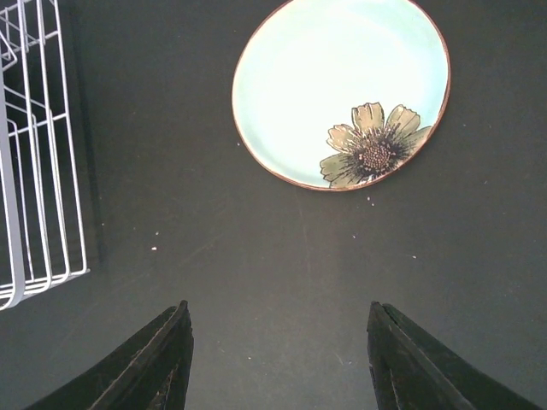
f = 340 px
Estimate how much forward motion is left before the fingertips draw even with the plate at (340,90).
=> Around 0.273 m.
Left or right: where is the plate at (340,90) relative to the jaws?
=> Right.
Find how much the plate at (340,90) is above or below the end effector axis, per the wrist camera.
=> Up: 0.031 m.
